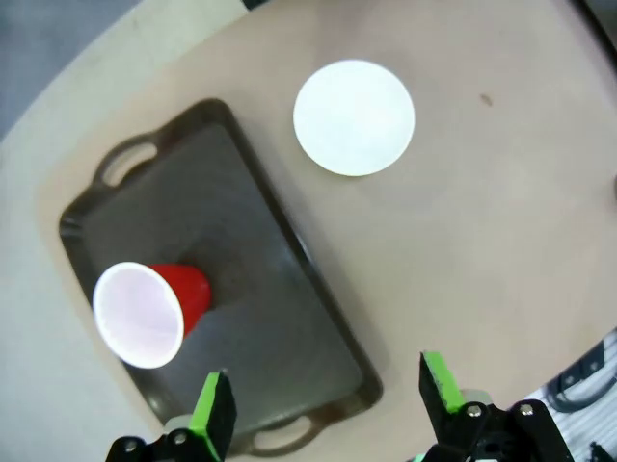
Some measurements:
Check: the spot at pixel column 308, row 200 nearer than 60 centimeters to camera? yep
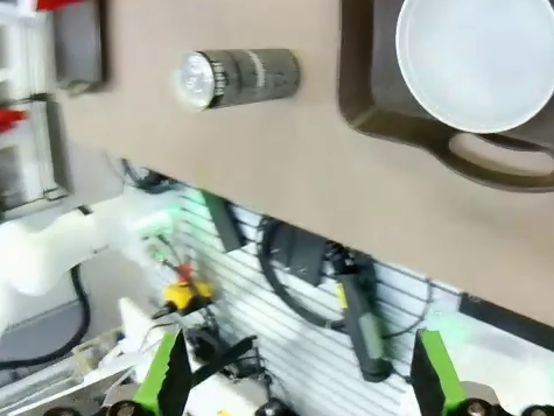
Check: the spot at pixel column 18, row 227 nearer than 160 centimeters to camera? yep
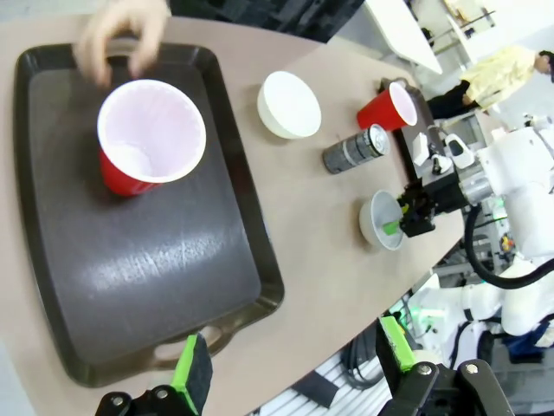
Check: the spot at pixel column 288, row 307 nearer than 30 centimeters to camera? nope
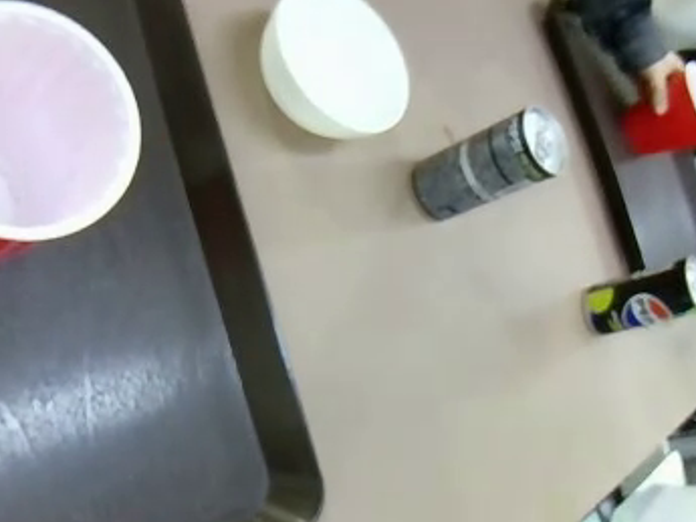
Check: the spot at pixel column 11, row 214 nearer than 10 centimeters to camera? nope
